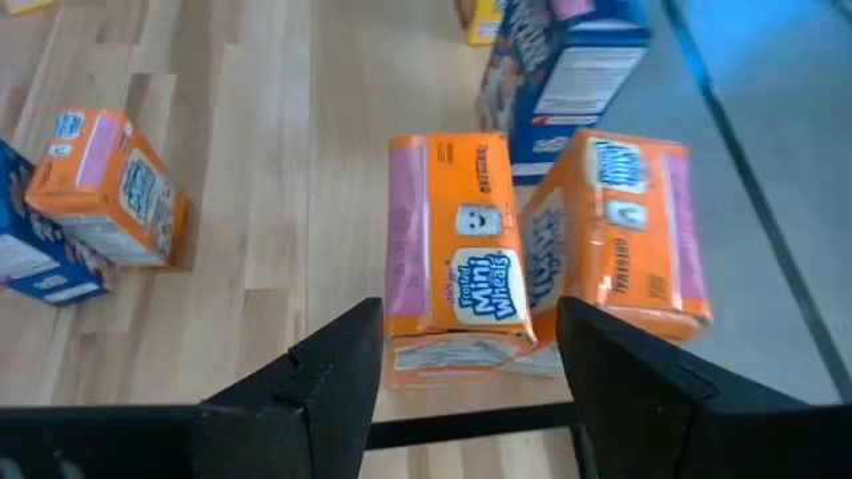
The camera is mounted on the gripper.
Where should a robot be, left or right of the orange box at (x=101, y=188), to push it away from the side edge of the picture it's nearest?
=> left
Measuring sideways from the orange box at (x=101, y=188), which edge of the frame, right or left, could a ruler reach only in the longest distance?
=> right
